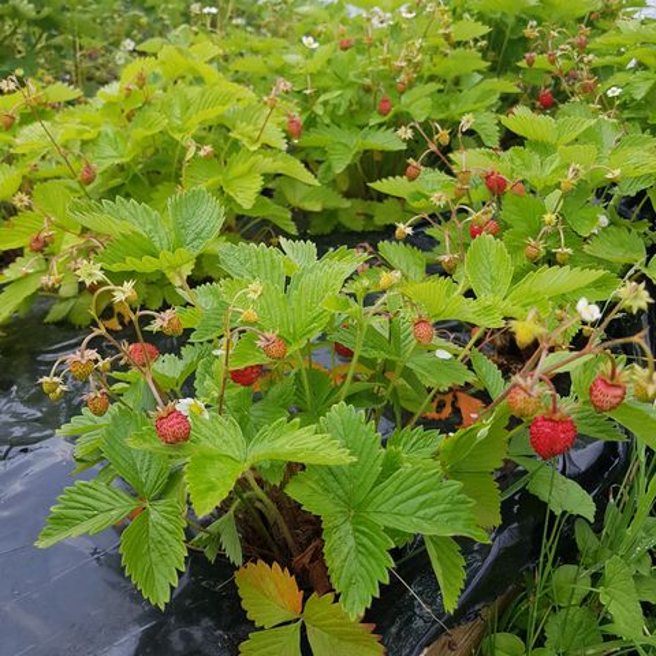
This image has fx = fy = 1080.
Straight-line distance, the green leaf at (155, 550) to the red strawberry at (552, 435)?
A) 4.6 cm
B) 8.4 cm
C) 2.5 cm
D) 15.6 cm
D) 15.6 cm
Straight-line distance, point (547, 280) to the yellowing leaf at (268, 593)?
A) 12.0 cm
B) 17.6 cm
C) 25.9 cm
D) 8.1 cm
B) 17.6 cm
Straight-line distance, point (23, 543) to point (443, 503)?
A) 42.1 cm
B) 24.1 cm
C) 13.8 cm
B) 24.1 cm
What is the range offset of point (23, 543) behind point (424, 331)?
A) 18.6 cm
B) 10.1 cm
B) 10.1 cm
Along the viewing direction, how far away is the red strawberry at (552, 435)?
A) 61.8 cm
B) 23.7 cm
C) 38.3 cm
C) 38.3 cm
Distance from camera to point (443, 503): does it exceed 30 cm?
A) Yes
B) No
A) Yes
